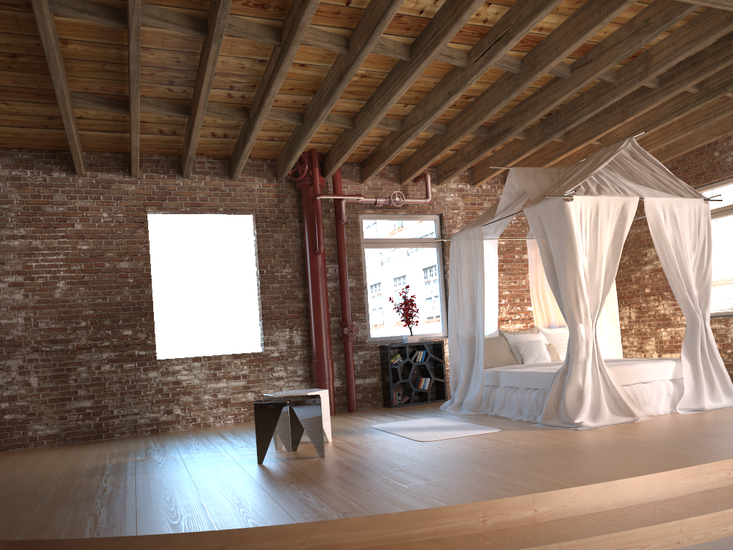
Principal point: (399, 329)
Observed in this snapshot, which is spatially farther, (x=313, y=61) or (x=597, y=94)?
(x=597, y=94)

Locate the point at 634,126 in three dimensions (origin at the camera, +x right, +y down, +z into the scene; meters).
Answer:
(2.96, -2.55, 7.94)

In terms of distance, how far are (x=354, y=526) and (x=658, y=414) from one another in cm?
384

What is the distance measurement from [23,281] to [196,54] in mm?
3479

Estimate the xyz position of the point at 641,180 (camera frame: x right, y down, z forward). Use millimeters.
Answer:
(2543, -1563, 6603)

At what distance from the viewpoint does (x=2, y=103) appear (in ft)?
19.8

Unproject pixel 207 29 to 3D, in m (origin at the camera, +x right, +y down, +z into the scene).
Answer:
(-1.50, -2.36, 4.95)

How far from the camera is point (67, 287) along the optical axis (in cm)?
726

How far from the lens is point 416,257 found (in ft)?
29.8

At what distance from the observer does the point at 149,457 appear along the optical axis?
5.75 meters

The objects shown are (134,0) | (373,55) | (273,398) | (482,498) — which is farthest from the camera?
(373,55)

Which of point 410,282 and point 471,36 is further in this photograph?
point 410,282

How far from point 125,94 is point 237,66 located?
1.20 m

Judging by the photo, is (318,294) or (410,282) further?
(410,282)

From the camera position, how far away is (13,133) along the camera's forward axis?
672cm

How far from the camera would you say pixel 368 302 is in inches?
345

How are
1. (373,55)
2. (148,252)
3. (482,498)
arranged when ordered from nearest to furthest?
(482,498), (373,55), (148,252)

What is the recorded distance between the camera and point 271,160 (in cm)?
824

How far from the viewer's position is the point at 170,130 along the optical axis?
7022mm

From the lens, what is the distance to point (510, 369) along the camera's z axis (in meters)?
6.93

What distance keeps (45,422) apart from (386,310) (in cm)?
440

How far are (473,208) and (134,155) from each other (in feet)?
15.5

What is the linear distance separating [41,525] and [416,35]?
4.68m
